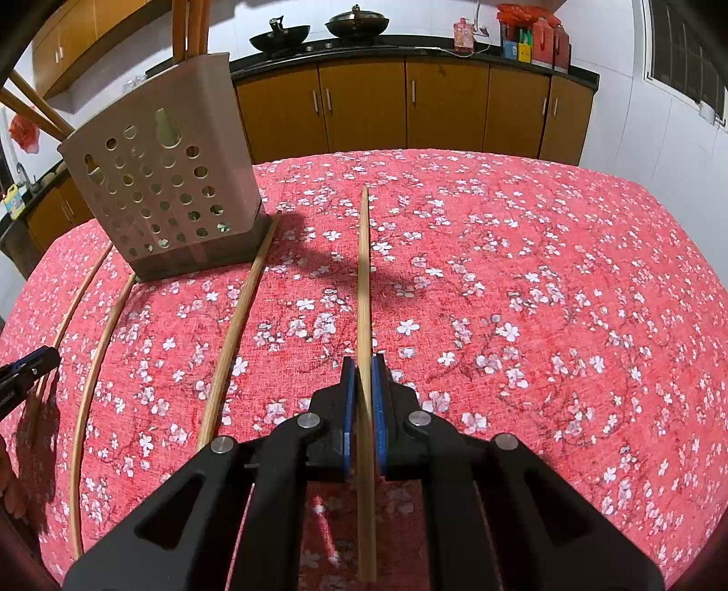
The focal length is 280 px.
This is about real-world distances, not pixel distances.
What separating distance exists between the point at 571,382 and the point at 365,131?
1.33m

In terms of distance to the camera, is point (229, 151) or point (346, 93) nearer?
point (229, 151)

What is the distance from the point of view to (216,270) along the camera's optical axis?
0.615 ft

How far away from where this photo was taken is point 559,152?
1.21 metres

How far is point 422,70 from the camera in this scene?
0.93 metres

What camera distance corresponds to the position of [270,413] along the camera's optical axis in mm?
119

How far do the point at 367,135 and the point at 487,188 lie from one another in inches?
45.23

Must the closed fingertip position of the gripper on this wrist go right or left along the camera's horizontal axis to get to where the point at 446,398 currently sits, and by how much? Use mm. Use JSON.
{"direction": "right", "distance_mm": 37}

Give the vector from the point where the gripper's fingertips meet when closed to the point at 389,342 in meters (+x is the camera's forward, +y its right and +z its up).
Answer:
(0.011, 0.012, 0.013)

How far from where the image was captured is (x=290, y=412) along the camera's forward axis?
4.67 inches

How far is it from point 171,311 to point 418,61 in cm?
132.5

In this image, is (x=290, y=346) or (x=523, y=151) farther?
(x=523, y=151)

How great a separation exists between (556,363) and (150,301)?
0.899 ft

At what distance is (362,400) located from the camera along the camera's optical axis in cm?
11.5

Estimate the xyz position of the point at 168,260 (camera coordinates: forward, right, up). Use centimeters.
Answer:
(17.9, -15.1, 2.7)

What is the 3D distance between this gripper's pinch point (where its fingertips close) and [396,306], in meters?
0.04

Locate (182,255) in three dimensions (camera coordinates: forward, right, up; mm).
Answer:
(178, -136, 30)

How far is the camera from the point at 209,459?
5.8cm

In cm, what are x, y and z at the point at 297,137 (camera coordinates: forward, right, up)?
(115.1, -31.0, 74.2)

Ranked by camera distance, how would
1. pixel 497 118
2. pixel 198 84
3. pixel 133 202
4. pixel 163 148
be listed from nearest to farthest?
pixel 198 84
pixel 163 148
pixel 133 202
pixel 497 118

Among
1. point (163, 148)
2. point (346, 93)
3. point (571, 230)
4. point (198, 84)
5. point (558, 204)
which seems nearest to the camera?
point (198, 84)

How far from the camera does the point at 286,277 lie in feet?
0.58

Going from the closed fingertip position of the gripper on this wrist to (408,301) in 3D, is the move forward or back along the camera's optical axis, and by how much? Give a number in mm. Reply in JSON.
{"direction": "forward", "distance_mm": 28}

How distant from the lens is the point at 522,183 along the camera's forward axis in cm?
24.9

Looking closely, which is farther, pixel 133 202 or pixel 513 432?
pixel 133 202

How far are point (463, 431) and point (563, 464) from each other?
2.21 inches

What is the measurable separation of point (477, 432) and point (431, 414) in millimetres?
45
